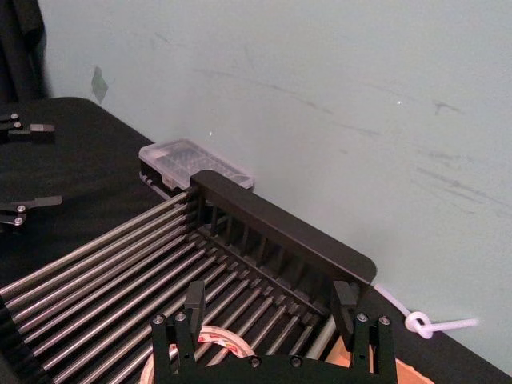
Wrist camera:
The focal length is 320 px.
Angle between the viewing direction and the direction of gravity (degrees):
56°
